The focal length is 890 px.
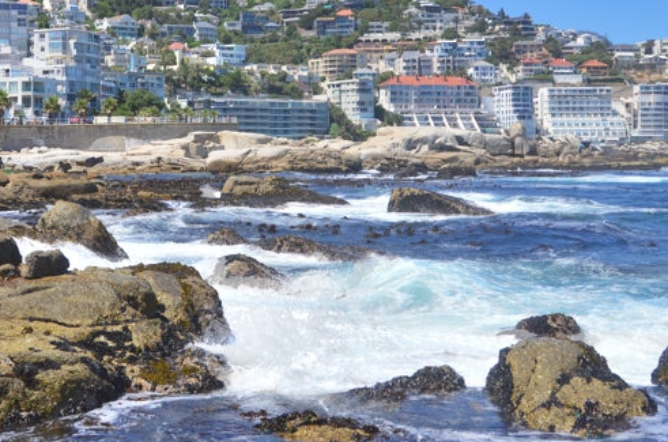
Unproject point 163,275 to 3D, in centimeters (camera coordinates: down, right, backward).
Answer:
(100, -314, -1638)

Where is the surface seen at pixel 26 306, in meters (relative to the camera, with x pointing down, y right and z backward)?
(1.36, -4.85, -13.90)

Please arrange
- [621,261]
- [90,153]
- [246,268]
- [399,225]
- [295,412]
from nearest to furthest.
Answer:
[295,412] → [246,268] → [621,261] → [399,225] → [90,153]

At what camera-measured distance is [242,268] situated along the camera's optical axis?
19476 millimetres

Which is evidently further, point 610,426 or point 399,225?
point 399,225

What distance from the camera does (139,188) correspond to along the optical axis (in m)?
45.3

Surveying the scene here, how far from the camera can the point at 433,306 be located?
59.7 ft

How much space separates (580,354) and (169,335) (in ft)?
19.9

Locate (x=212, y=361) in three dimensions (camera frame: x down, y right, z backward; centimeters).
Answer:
(211, -184, -1363)

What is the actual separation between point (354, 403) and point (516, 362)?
2.33m

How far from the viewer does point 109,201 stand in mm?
37649

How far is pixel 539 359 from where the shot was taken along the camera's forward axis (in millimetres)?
12539

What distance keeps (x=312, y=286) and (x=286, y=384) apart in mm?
6957

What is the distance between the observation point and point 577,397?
39.1ft

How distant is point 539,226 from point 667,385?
2009cm

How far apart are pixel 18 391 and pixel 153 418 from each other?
65.8 inches

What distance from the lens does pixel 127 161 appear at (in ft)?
222

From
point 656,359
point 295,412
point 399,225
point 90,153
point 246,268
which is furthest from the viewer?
point 90,153

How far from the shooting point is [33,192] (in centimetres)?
3596

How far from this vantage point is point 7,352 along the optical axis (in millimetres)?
11427

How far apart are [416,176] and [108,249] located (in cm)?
4770

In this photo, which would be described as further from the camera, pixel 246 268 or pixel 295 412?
pixel 246 268

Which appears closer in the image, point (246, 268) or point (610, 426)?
point (610, 426)
